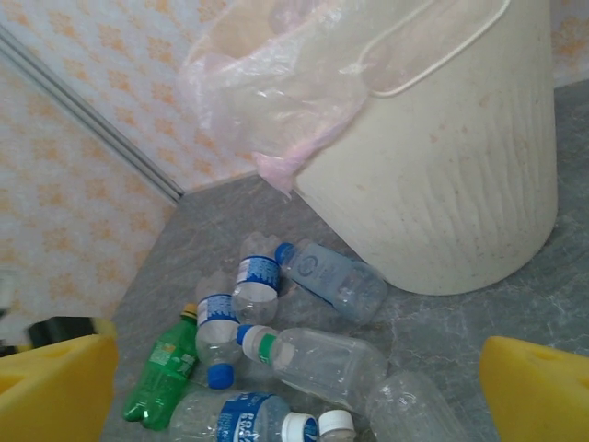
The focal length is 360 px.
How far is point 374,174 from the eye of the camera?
9.45 inches

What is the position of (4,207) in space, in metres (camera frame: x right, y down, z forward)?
(-0.552, -0.019, 0.669)

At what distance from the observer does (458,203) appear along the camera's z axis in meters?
0.261

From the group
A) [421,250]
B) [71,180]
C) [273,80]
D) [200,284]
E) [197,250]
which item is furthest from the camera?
[71,180]

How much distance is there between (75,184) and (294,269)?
60.5 cm

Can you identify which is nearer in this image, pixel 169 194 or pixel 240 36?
pixel 240 36

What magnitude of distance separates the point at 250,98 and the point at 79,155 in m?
0.751

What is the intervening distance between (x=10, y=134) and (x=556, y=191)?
2.918ft

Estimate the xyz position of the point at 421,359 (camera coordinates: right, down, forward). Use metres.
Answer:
(0.117, 0.134, 0.340)

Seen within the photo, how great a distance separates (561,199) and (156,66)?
2.183 ft

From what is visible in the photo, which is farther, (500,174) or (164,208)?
(164,208)

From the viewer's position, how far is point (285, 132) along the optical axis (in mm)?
219

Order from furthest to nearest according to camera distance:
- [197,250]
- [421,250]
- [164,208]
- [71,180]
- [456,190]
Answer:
[164,208]
[71,180]
[197,250]
[421,250]
[456,190]

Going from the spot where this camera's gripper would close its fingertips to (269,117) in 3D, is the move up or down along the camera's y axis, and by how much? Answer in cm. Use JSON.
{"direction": "up", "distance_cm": 9.4}

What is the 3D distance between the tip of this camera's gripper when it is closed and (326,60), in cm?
13.9

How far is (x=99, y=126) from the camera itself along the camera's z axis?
81.2 centimetres

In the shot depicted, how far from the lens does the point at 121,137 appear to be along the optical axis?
0.845 metres

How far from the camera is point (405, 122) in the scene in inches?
8.16

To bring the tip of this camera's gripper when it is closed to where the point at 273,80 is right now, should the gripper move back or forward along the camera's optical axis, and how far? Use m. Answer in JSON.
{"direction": "forward", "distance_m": 0.090}

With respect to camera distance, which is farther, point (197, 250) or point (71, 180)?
point (71, 180)

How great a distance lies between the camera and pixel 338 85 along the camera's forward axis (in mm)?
185

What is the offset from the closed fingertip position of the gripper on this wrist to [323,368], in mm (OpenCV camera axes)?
(23, 103, 234)

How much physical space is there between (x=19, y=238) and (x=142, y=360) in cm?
35.5

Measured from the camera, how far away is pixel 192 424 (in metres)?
0.366

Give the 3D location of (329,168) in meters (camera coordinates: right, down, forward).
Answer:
(0.021, -0.033, 0.244)

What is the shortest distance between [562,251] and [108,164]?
87.2 cm

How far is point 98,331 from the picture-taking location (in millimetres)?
333
